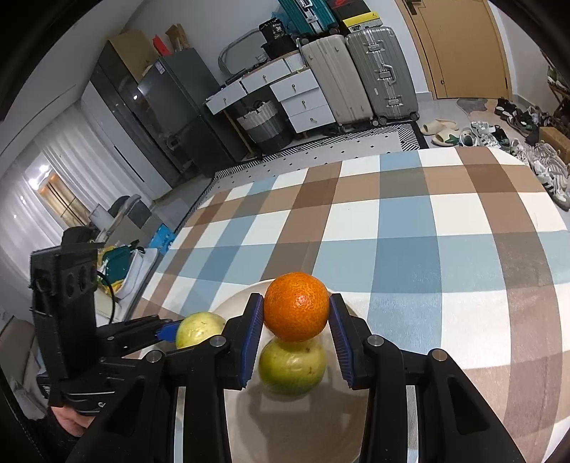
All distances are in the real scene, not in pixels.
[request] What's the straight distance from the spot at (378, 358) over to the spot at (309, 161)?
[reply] About 57.2 in
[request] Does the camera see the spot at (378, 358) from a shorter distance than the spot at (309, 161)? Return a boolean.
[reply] True
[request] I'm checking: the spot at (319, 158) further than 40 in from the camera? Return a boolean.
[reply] True
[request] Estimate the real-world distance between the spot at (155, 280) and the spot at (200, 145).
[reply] About 77.0 in
